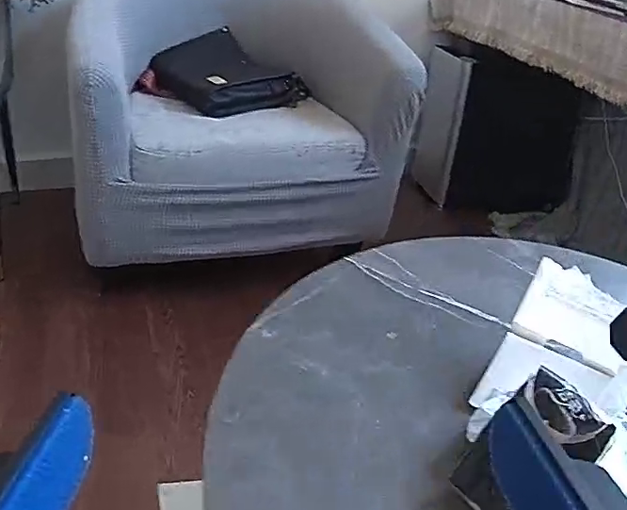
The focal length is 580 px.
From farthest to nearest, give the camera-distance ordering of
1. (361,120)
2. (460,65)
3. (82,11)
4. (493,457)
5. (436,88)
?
1. (436,88)
2. (460,65)
3. (361,120)
4. (82,11)
5. (493,457)

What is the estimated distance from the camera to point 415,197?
1828 millimetres

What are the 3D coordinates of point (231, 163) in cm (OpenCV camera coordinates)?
(-15.6, -17.4, 108.5)

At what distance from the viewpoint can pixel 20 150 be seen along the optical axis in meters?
1.528

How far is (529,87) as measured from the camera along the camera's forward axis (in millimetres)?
1608

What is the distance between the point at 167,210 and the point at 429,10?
3.708 ft

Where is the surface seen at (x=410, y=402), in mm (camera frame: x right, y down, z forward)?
(58, 87, 332)

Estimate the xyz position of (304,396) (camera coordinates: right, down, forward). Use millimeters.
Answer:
(-5, 82, 328)

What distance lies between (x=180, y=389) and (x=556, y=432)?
86.1 centimetres

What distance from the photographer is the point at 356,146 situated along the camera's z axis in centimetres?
117.7

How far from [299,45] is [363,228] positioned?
1.546 ft

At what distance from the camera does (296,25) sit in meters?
1.347

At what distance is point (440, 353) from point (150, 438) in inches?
26.99

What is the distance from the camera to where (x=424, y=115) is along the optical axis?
5.903 feet

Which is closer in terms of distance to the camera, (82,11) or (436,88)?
(82,11)

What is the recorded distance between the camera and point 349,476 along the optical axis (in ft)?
0.924

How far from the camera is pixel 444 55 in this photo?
1.631 m

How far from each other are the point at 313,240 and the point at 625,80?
772 millimetres

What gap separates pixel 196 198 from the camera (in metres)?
1.096

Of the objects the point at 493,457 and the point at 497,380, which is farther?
the point at 497,380

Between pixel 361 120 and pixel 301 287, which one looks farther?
pixel 361 120

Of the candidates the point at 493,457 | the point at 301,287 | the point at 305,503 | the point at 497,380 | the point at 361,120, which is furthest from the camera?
the point at 361,120

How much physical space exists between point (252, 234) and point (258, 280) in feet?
0.606
